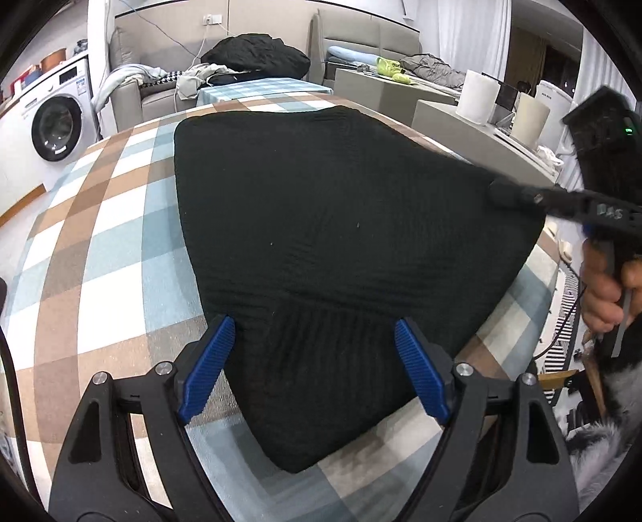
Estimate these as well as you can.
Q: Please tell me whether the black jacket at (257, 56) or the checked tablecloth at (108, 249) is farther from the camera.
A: The black jacket, by depth.
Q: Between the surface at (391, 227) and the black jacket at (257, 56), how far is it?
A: The distance is about 77.3 in.
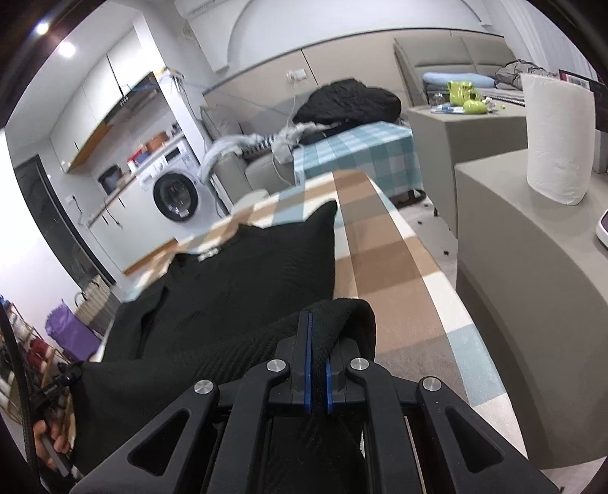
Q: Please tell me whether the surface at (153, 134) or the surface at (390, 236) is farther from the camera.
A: The surface at (153, 134), by depth.
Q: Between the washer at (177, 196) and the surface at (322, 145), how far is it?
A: The distance is about 62.5 in.
